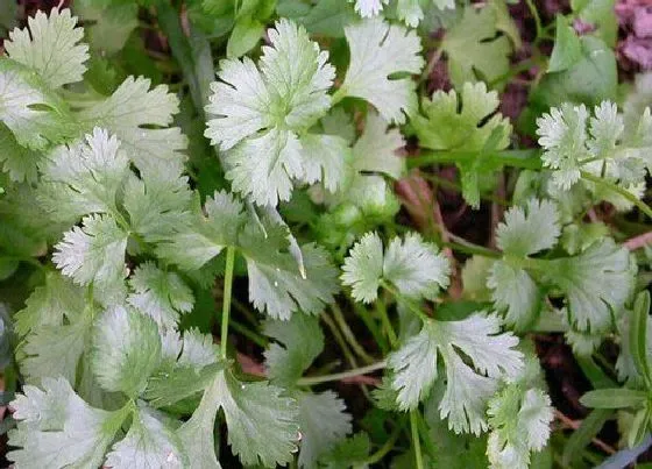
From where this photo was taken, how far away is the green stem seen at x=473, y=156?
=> 40.9 centimeters.
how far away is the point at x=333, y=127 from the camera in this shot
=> 40.8 centimeters.
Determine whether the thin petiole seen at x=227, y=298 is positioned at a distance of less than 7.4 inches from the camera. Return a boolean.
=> False
